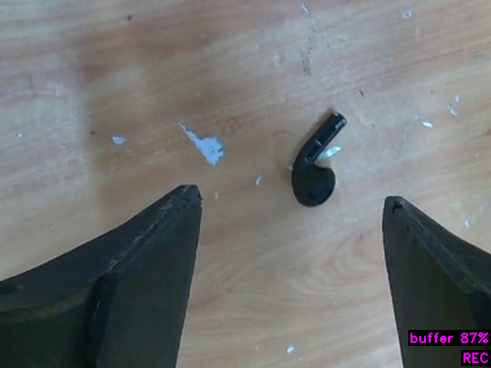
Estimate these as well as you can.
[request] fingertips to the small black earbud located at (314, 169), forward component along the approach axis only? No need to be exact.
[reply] 1 inch.
